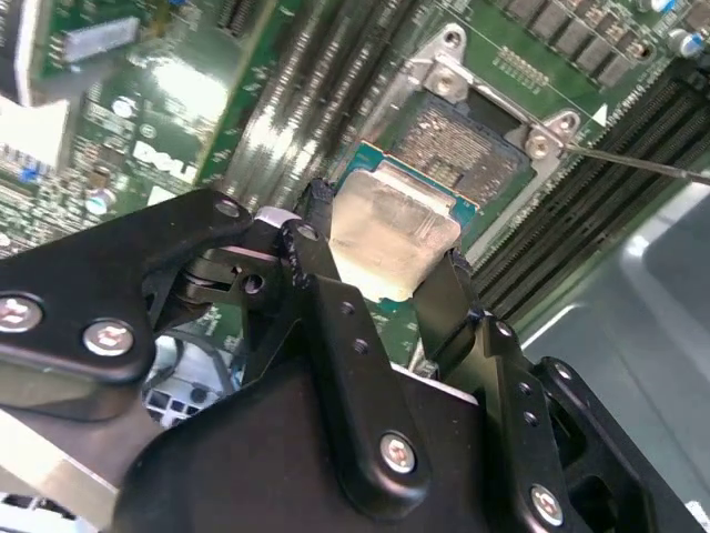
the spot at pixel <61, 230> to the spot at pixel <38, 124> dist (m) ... 0.05
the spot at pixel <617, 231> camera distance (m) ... 0.19
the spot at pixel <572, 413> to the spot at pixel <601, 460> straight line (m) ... 0.01
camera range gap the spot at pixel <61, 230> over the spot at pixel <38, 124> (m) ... 0.04
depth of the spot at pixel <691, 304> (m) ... 0.16
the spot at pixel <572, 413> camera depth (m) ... 0.10
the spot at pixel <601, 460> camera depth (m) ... 0.09
